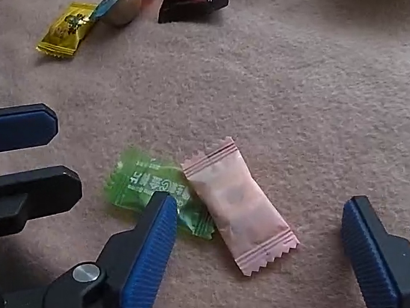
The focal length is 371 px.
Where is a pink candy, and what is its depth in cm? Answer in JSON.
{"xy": [238, 216], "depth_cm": 12.4}
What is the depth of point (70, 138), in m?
0.161
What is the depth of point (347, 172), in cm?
13.4
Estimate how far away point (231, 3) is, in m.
0.209
